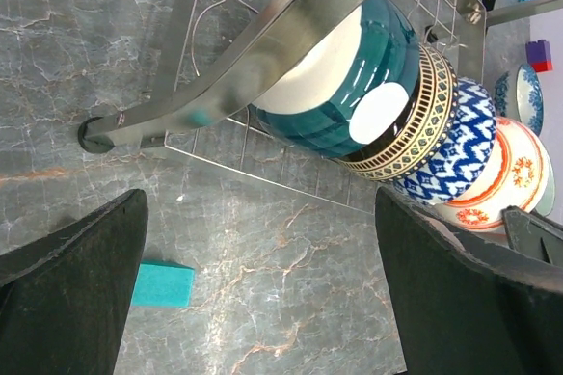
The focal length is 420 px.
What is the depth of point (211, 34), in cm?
32.6
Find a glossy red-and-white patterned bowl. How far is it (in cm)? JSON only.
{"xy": [509, 184], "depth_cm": 34.6}
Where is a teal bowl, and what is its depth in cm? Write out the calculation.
Location: (331, 107)
Endpoints: (290, 143), (414, 31)
Apparent size = sqrt((414 - 290)^2 + (143 - 31)^2) = 167 px
Physical size: about 9.8 cm
Distance from the camera = focal length * physical size / apparent size = 420 * 9.8 / 167 = 24.6 cm
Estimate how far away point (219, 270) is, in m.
0.317
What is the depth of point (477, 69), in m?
0.625
